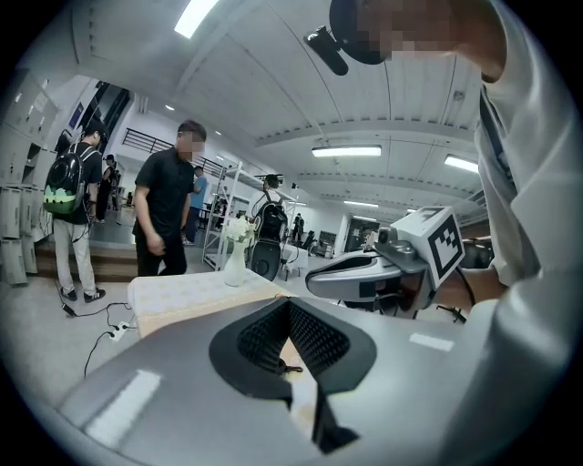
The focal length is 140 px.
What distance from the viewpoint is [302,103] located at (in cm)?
160.0

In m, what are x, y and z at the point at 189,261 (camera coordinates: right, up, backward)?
(-1.891, -0.597, -2.255)

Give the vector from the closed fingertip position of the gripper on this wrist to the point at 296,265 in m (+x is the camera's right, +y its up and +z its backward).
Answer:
(0.173, -0.726, -2.890)

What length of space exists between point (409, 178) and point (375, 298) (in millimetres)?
4134

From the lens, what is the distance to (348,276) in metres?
0.139

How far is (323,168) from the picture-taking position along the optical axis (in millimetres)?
3618

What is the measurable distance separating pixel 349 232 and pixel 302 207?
1995mm

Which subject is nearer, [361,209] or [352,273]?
[352,273]

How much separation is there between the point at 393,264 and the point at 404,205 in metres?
5.677

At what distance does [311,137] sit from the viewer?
7.021ft

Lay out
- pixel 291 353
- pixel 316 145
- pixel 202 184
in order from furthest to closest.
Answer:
pixel 316 145 > pixel 202 184 > pixel 291 353

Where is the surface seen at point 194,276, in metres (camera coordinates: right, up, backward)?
(-0.424, -0.208, -0.535)

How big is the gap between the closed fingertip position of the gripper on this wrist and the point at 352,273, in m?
0.071

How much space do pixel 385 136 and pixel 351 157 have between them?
105.0 cm

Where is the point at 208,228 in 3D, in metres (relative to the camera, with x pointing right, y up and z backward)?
(-1.538, 0.030, -2.420)

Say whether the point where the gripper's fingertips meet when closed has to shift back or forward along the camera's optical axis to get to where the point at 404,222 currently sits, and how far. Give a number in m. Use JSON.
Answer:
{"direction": "forward", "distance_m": 0.046}

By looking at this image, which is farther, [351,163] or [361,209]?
[361,209]

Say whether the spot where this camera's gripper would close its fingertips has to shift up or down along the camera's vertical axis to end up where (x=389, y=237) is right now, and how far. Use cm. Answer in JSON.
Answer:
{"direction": "up", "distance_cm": 4.5}

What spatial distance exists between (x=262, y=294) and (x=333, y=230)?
14.684ft

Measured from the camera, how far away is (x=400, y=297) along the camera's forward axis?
12.3 centimetres

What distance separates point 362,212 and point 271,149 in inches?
148.03

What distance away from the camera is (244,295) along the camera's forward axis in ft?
1.722

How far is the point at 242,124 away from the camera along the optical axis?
2.300 metres

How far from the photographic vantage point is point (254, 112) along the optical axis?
1.933 m

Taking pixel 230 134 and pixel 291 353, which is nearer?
pixel 291 353

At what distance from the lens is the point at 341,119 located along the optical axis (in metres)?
1.747

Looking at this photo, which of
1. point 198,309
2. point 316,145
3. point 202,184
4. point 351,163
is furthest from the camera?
point 351,163
